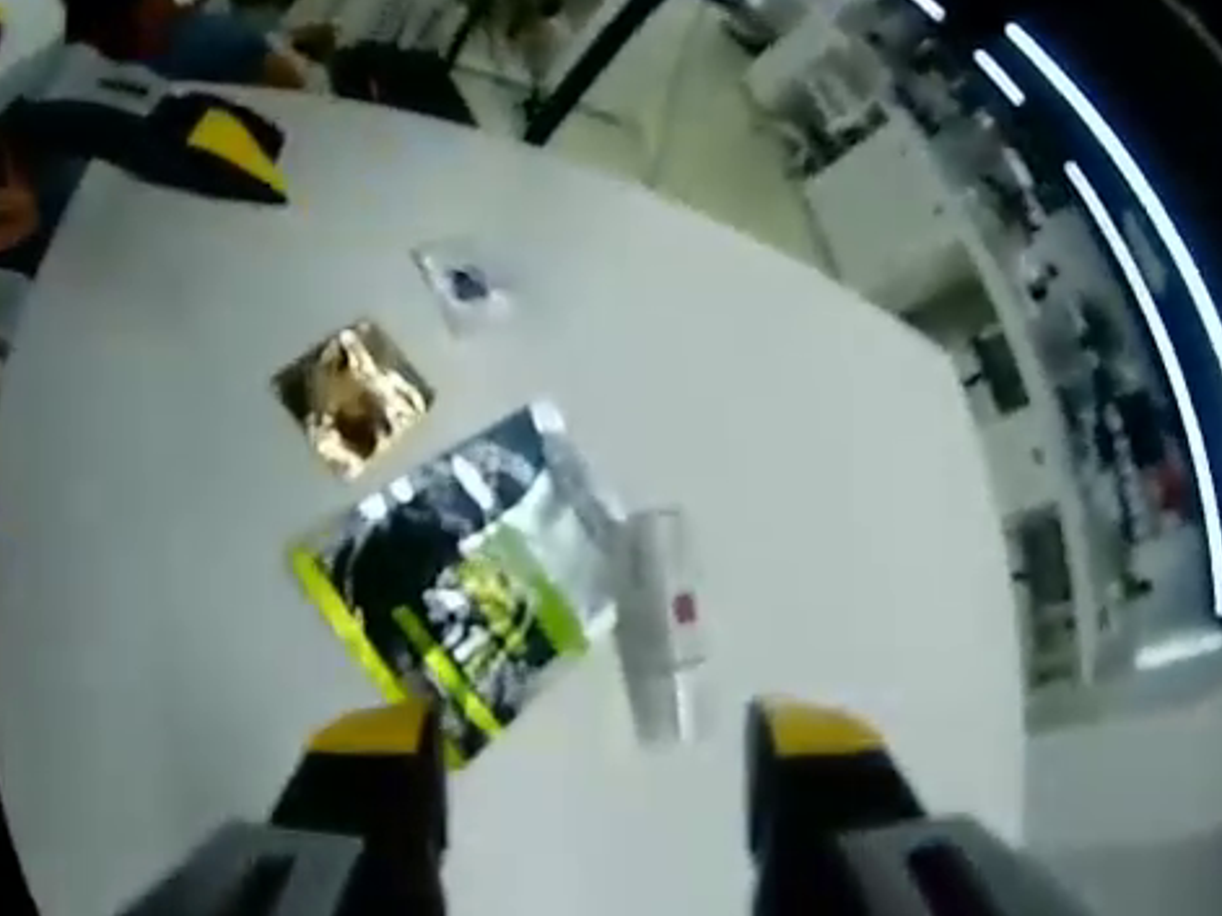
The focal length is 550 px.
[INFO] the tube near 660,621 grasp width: 4.2 cm
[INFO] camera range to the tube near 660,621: 25.9 cm
